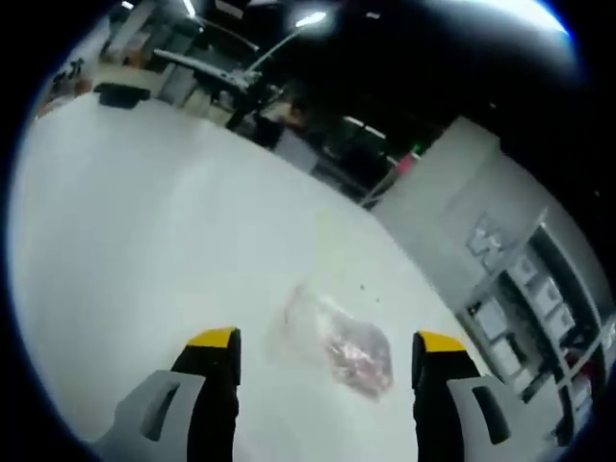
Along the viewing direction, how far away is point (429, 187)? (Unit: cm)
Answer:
219.5
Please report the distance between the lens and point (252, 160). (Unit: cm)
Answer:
41.1
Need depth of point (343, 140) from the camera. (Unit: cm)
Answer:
302.4
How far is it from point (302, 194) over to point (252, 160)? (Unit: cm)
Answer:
13.9
